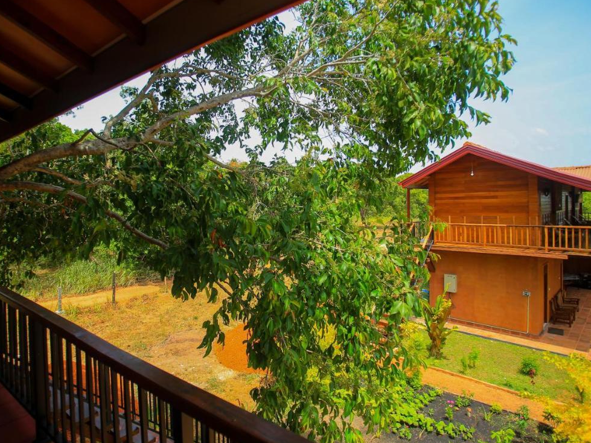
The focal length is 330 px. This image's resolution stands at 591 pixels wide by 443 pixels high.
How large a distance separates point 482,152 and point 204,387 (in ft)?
24.8

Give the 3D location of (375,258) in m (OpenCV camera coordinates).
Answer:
(0.61, 0.28, 2.66)

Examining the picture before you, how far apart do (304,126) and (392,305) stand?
7.20ft

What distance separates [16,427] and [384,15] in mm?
4114

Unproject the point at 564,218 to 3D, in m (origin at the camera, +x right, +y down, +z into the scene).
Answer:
(7.45, -0.11, 9.82)

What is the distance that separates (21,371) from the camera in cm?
185

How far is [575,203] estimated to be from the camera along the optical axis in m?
10.5

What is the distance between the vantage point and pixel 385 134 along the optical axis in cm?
313

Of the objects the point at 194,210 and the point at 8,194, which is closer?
the point at 194,210

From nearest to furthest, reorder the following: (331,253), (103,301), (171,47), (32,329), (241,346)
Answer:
(171,47) < (32,329) < (331,253) < (241,346) < (103,301)

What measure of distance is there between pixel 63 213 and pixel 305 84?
257 cm

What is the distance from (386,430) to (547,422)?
2.16m

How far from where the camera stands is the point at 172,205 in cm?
212

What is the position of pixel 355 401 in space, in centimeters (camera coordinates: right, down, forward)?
(46, 141, 269)

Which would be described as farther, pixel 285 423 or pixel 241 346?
pixel 241 346

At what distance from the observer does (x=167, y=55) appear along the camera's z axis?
4.40 ft

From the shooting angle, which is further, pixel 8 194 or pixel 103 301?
pixel 103 301

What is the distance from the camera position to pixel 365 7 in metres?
3.33

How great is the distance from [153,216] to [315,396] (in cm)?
179

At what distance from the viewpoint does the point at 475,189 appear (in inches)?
341

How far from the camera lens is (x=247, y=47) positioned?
14.1ft

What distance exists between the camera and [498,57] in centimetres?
240

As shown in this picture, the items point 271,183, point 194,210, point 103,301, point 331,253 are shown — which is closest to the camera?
point 194,210
